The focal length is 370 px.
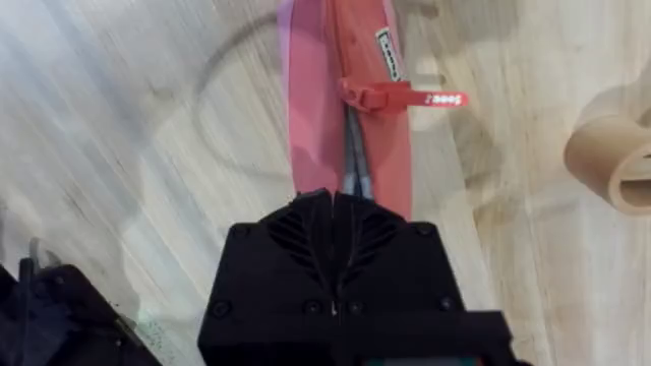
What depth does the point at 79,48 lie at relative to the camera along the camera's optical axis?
280 mm

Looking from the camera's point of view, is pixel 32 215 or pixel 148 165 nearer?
pixel 148 165

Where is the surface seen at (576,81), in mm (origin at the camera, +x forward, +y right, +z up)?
(287, 190, 74)

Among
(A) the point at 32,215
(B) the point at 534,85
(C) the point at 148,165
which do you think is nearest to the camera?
(B) the point at 534,85

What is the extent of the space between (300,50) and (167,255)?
0.248 m

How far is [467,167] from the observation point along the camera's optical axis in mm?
319

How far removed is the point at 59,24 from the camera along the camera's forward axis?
27.3 cm

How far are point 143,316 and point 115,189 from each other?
6.10 inches

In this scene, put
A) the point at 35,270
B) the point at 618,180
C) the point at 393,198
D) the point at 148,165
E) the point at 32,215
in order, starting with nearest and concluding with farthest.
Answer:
the point at 393,198, the point at 618,180, the point at 148,165, the point at 32,215, the point at 35,270

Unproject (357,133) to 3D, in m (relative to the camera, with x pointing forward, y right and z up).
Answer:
(0.219, 0.016, 0.026)

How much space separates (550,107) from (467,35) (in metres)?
0.092

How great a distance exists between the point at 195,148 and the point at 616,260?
0.407 metres

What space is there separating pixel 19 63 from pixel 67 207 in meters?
0.128

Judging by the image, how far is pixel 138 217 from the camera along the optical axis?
1.130 ft

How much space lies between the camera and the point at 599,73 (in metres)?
0.284

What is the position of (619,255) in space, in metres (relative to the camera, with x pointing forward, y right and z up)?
(0.357, 0.279, -0.075)

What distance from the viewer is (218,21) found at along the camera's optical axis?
271 mm

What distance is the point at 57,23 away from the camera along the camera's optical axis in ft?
0.894

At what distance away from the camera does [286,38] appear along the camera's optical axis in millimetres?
250

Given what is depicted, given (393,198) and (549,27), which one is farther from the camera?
(549,27)

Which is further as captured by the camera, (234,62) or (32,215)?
(32,215)

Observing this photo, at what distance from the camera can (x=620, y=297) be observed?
38.0 centimetres

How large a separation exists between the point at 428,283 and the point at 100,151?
0.300 metres
